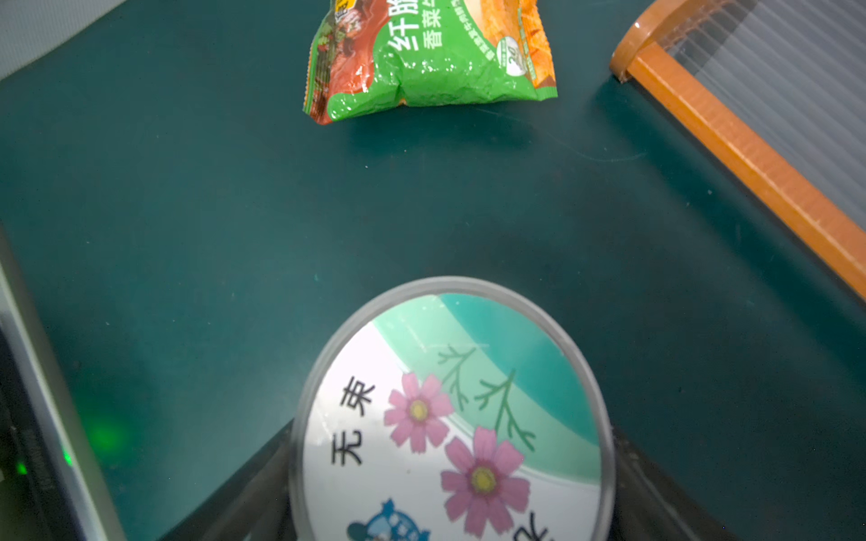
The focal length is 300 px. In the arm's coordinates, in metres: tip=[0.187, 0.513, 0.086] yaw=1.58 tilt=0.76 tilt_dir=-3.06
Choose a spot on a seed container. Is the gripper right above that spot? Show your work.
Seed container: at (450, 397)
Going straight down, the gripper lands at: (445, 435)
Error right in the image: about 0.003 m
Error up in the image: about 0.013 m
Image right, in the arm's axes = (cos(yaw), sin(yaw)) = (cos(1.58), sin(1.58)) = (-0.009, 1.000)
Image up, in the arm's axes = (-sin(yaw), cos(yaw)) = (-1.000, -0.009)
Move = error right * image right + error up * image up = 0.003 * (-0.009, 1.000) + 0.013 * (-1.000, -0.009) = (-0.013, 0.003) m
Goal = tip + move = (0.187, 0.513) + (-0.013, 0.003) = (0.174, 0.516) m
Distance to move = sqrt((-0.013)^2 + 0.003^2) = 0.013 m
Lined up (within 0.02 m)? 0.013 < 0.02, so yes
